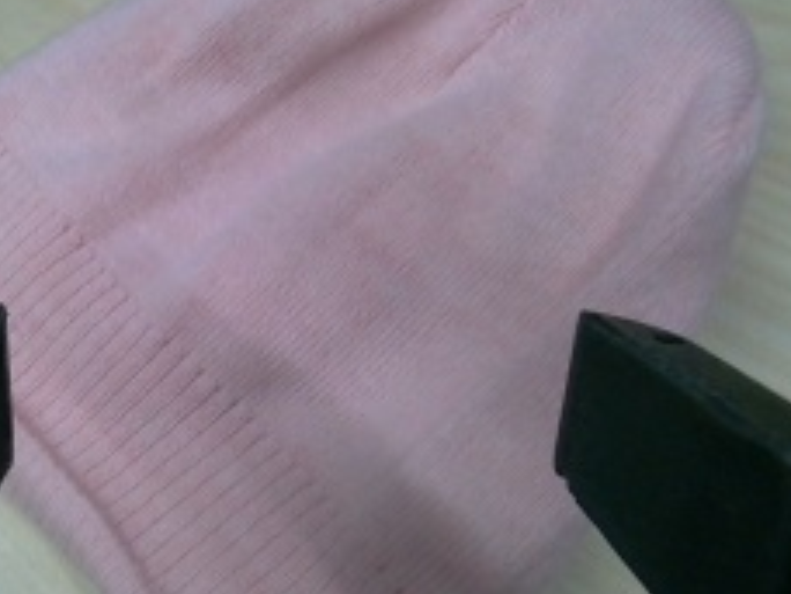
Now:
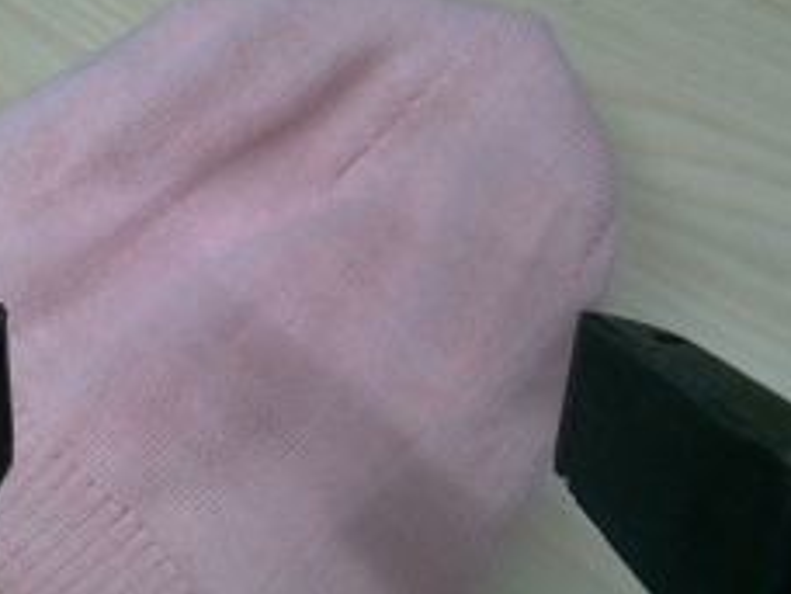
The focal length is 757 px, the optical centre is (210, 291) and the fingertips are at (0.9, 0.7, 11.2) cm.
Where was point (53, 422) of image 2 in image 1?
[161, 308]
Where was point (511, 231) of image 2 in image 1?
[646, 108]
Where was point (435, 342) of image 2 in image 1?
[568, 219]
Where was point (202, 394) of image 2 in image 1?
[320, 278]
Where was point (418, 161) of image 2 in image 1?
[536, 53]
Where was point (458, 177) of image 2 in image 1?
[582, 63]
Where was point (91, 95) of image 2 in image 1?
out of view
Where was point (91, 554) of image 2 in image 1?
[200, 446]
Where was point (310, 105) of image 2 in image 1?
out of view
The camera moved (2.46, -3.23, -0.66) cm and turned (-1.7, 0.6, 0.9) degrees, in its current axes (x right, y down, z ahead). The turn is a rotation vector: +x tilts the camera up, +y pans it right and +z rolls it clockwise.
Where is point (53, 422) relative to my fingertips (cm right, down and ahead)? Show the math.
Same point in image 1: (161, 308)
Lens distortion: small
Corrected for the turn = (161, 308) rotated by (1.7, -0.6, -0.9) degrees = (153, 286)
Disparity in y = 286 - 422 = -136 px
Pixels from centre = 286 - 291 = -5 px
Depth = (focal length * move down - pixels from centre * move ahead) / disparity = (757 * (-3.23) - (-5) * (-0.66)) / (-136) = (-2445.11 - 3.3) / (-136) = -2448.41 / (-136) = 18.0 cm
Right of the camera = (x - centre x) * depth / focal length = (53 - 210) * 18.0 / 757 = -3.7 cm
Down from the camera = (y - centre y) * depth / focal length = (422 - 291) * 18.0 / 757 = 3.1 cm
From the fingertips = (right, down, depth) - fingertips = (-3.7, 3.1, 18.0) - (0.9, 0.7, 11.2) = (-4.6, 2.4, 6.8) cm
Between the fingers? no
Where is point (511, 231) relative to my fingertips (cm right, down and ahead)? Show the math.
Same point in image 1: (646, 108)
Lens distortion: small
Corrected for the turn = (646, 108) rotated by (1.7, -0.6, -0.9) degrees = (636, 78)
Disparity in y = 78 - 231 = -153 px
Pixels from centre = 78 - 291 = -213 px
Depth = (focal length * move down - pixels from centre * move ahead) / disparity = (757 * (-3.23) - (-213) * (-0.66)) / (-153) = (-2445.11 - 140.58) / (-153) = -2585.69 / (-153) = 16.9 cm
Right of the camera = (x - centre x) * depth / focal length = (511 - 210) * 16.9 / 757 = 6.7 cm
Down from the camera = (y - centre y) * depth / focal length = (231 - 291) * 16.9 / 757 = -1.3 cm
From the fingertips = (right, down, depth) - fingertips = (6.7, -1.3, 16.9) - (0.9, 0.7, 11.2) = (5.8, -2.0, 5.7) cm
Between the fingers? no
